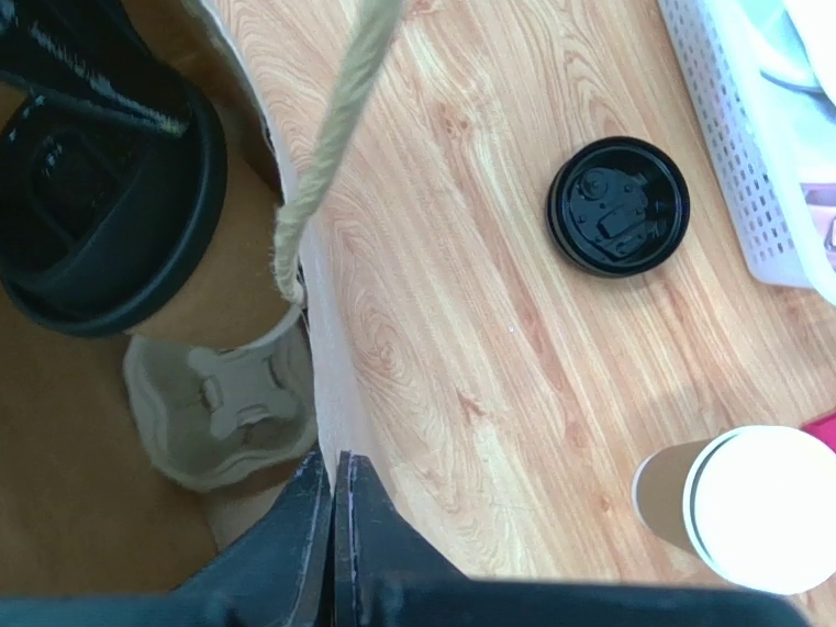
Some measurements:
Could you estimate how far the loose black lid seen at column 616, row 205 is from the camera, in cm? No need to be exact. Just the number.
47
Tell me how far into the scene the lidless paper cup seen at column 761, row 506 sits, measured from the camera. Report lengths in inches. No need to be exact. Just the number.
15
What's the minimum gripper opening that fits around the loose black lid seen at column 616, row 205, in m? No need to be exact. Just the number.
0.10
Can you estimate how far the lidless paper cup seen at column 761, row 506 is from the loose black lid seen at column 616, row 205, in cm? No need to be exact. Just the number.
21
